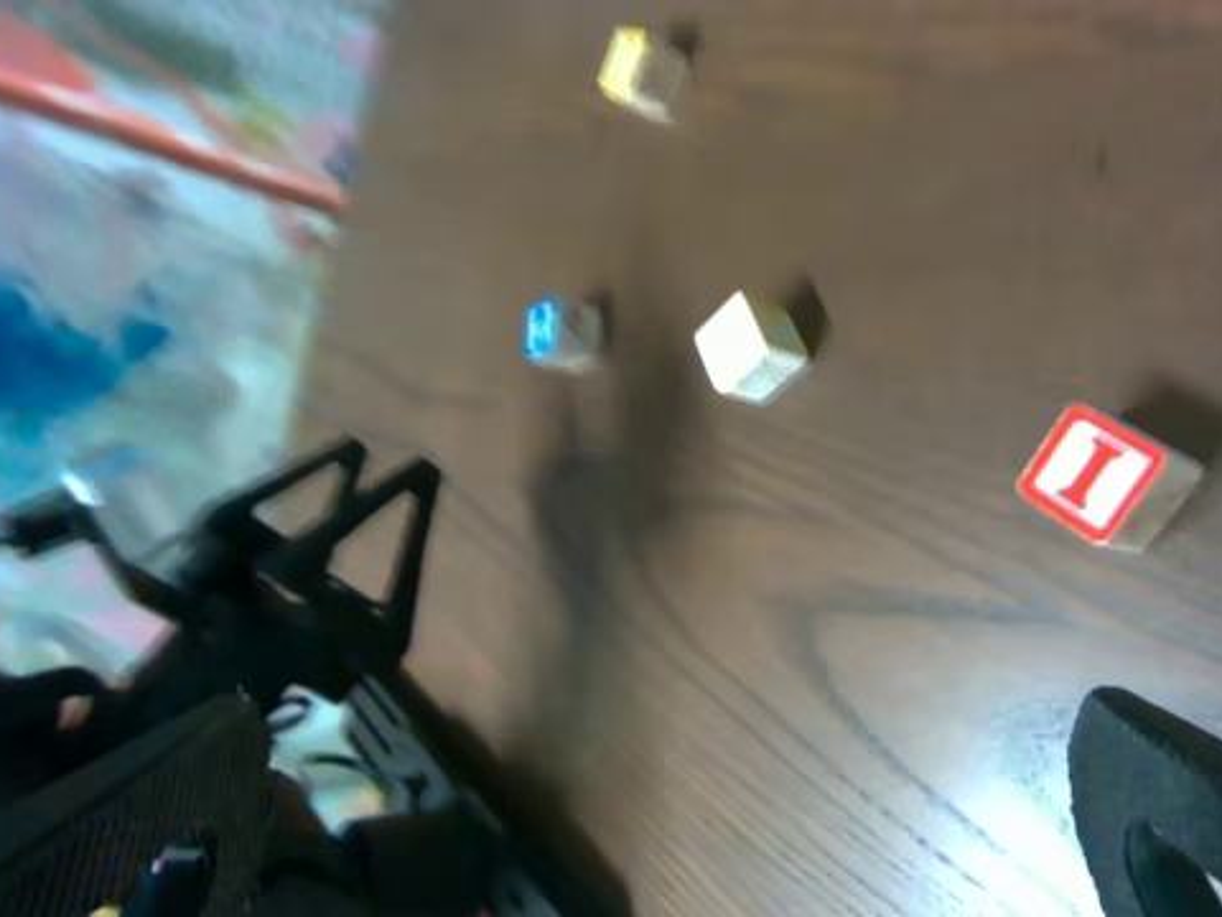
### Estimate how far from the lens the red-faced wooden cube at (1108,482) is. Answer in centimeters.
~21.9 cm

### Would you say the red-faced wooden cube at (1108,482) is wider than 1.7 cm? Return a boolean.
True

